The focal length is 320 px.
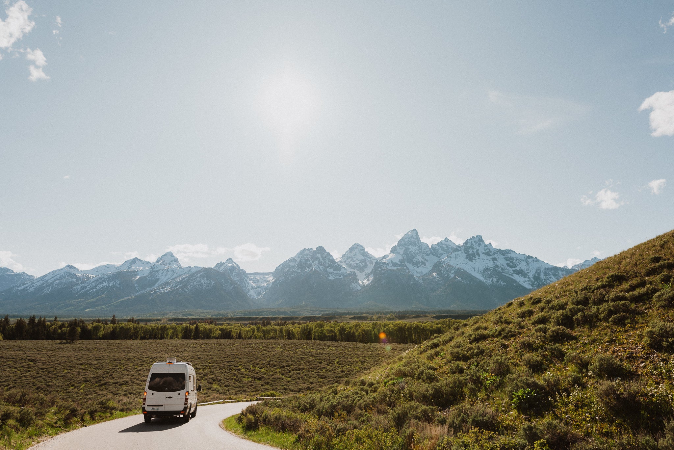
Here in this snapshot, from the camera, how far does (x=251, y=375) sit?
2058 inches

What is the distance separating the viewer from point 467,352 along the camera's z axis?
1820 centimetres

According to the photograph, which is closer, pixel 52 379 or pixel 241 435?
pixel 241 435

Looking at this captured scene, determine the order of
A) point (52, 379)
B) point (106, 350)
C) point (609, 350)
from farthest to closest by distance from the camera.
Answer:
point (106, 350) > point (52, 379) > point (609, 350)

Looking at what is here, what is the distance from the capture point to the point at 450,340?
2359 cm

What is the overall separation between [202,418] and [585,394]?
2195 cm

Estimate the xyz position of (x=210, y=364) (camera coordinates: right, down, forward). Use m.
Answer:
(-23.26, 25.71, 58.72)

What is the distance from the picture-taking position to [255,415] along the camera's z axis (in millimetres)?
17703

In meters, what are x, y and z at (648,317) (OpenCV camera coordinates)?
(12.87, 3.83, 13.15)

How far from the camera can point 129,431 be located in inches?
645

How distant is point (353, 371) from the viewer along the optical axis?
52.8 metres

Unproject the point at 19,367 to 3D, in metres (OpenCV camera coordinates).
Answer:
(-52.63, 23.55, 52.78)

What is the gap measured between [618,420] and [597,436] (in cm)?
81

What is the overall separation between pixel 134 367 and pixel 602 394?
63147mm

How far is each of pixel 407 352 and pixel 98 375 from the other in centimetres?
4673

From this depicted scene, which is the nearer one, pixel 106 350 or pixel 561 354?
pixel 561 354

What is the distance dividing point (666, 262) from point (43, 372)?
72.0 metres

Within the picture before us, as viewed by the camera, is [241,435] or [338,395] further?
[338,395]

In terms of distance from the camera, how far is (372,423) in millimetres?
12484

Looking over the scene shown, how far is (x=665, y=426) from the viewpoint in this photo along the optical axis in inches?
299

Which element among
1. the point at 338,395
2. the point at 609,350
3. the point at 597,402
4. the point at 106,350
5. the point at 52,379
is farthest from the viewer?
the point at 106,350

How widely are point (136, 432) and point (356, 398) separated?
1131 centimetres

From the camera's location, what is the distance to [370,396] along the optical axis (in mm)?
17109
